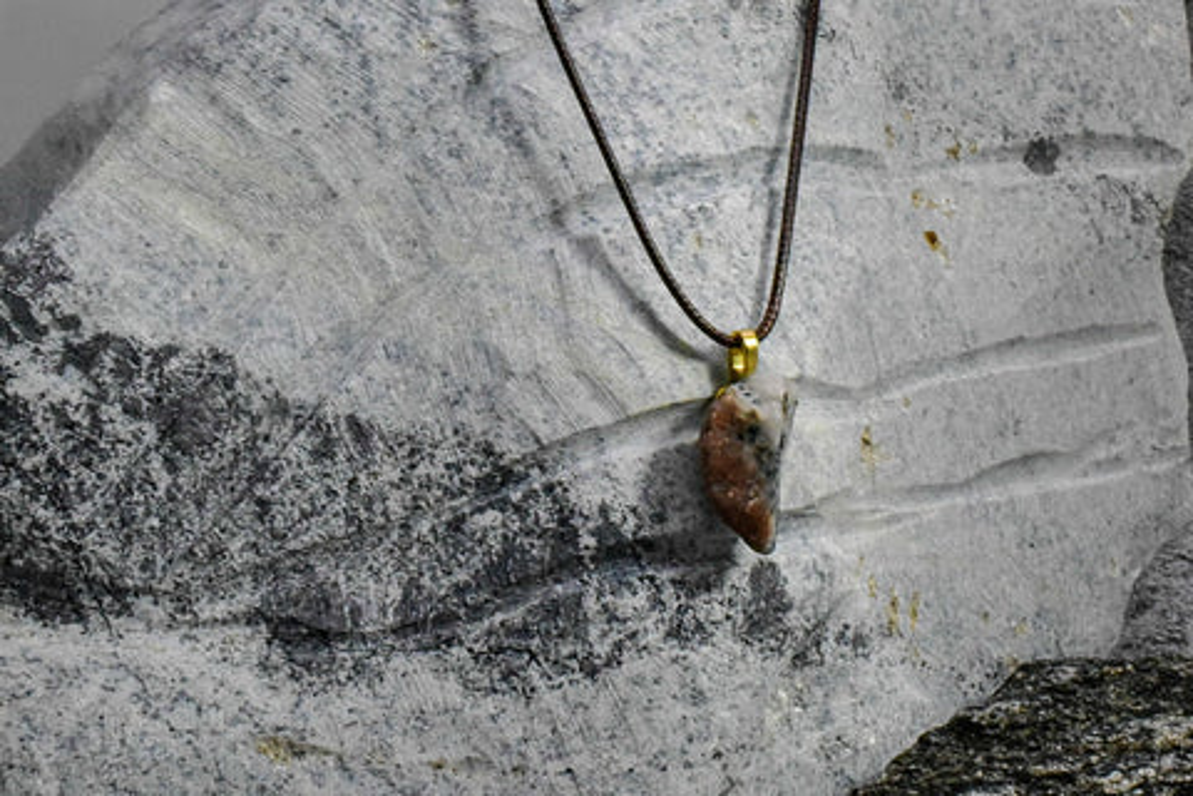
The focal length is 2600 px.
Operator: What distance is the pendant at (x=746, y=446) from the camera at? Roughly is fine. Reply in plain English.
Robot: It's about 0.42 metres away.
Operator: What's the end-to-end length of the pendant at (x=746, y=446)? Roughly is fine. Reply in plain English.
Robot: 0.03 metres end to end.
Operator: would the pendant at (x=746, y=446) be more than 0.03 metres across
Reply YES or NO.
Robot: NO
